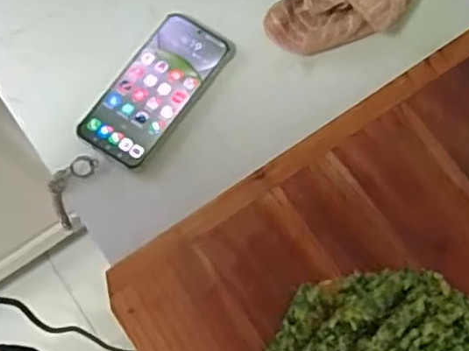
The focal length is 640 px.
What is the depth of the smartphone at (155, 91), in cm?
62.3
